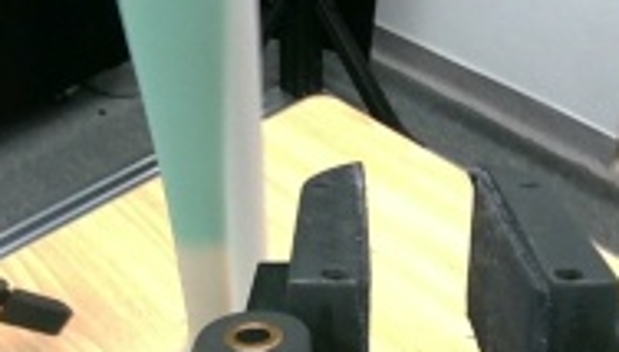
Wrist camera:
1. Can you see whether the spot at pixel x=548, y=297 or the spot at pixel x=271, y=8 is farther from the camera?
1) the spot at pixel x=548, y=297
2) the spot at pixel x=271, y=8
2
2. How far is the spot at pixel x=597, y=159 from me, looking through this camera?
1) 296 centimeters
2) 536 centimeters
3) 164 centimeters
3
3. Which one is more in the foreground, the spot at pixel x=597, y=21 or the spot at pixel x=18, y=284?
1) the spot at pixel x=597, y=21
2) the spot at pixel x=18, y=284
2
4. Which is closer: the spot at pixel x=120, y=97, the spot at pixel x=80, y=225?
1) the spot at pixel x=80, y=225
2) the spot at pixel x=120, y=97
1
5. The spot at pixel x=597, y=21 to the spot at pixel x=18, y=284, how far?
1) 212 centimeters
2) 82 centimeters
3) 51 centimeters
4) 131 centimeters
4
